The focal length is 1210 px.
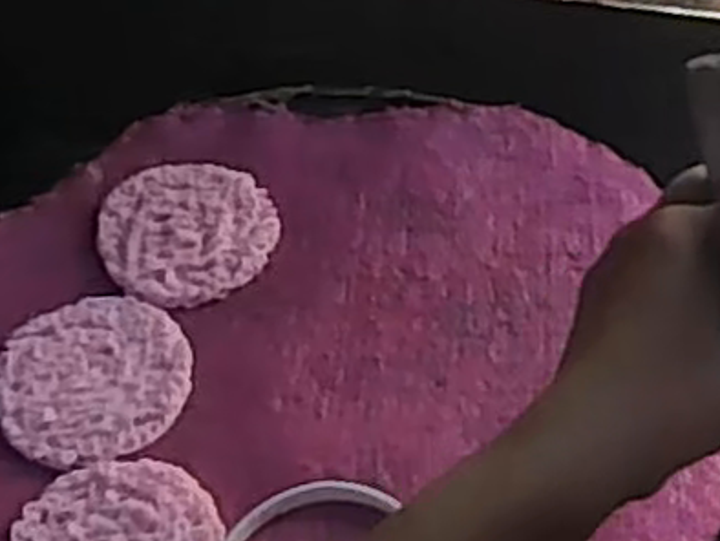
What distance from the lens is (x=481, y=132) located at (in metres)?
0.598

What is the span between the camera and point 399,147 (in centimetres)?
60.3

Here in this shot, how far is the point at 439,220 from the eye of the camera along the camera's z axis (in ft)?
1.881

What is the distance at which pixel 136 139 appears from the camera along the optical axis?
613 millimetres

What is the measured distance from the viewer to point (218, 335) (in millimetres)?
550

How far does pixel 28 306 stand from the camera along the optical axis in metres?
0.572

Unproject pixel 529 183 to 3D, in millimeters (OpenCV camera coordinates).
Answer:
(81, -42, 575)

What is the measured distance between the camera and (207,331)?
0.552 m

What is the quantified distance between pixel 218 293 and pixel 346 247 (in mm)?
61

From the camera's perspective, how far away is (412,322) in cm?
54.1

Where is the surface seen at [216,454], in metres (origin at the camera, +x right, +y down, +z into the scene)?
(-0.057, 0.075, 0.515)

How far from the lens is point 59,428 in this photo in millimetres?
525

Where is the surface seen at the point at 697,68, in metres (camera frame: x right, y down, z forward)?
(0.099, -0.059, 0.345)
